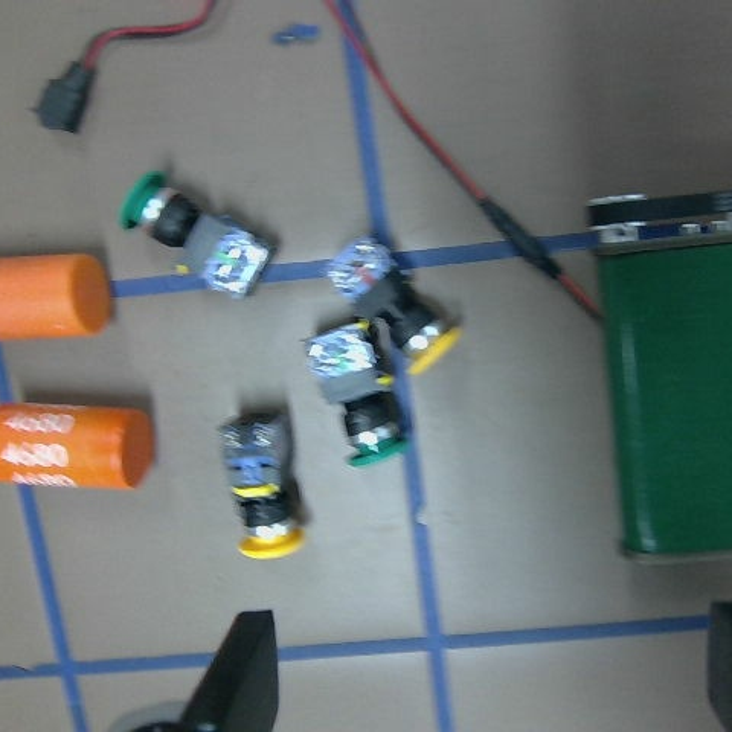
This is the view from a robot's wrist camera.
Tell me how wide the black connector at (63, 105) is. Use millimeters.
Approximately 22 mm.
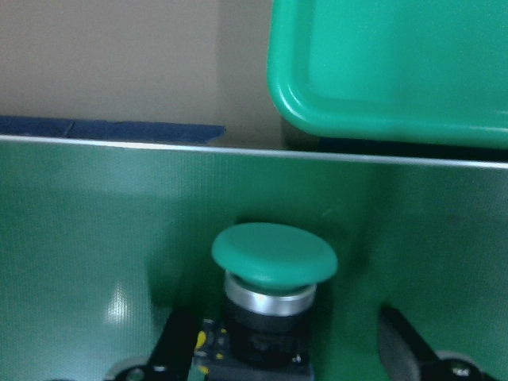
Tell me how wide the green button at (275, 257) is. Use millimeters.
Approximately 24 mm.
